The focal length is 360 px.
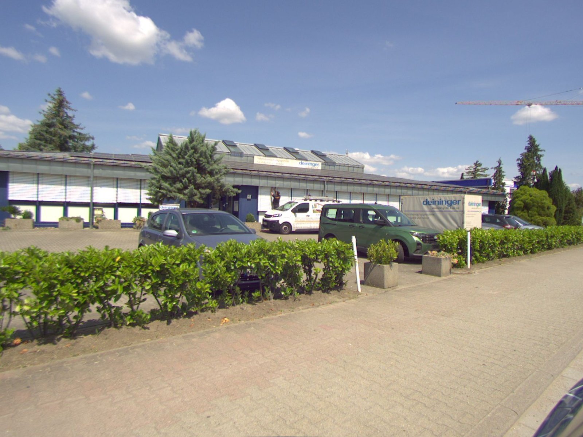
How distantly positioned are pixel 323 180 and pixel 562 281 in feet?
54.4

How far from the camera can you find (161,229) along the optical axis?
7.42 meters

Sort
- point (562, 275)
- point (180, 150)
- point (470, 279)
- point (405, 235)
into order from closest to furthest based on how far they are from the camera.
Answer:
point (470, 279)
point (562, 275)
point (405, 235)
point (180, 150)

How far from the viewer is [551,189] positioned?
30.4 m

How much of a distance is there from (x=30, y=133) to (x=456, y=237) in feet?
135

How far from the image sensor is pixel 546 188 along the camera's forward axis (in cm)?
3092

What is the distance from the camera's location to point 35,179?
1700cm

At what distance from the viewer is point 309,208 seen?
2022cm

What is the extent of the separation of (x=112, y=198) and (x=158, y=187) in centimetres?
496

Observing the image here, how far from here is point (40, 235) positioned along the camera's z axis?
14.2 meters

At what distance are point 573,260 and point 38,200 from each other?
2203 cm

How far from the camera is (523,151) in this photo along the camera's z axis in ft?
107

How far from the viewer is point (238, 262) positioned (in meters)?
4.97

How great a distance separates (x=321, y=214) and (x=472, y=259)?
202 inches

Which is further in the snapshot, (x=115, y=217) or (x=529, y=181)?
(x=529, y=181)

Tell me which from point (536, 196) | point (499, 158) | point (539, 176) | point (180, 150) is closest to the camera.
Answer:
point (180, 150)

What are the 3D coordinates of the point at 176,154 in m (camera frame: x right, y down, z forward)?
(-4.80, -2.54, 14.95)

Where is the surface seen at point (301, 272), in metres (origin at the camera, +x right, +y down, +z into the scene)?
(0.23, 1.23, 8.60)

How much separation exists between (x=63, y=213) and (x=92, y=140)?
77.9 feet

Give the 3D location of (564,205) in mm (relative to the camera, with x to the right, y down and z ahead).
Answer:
(22296, -987, 29868)

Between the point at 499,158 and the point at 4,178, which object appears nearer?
the point at 4,178

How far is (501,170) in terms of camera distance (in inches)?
1399

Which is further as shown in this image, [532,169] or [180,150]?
[532,169]
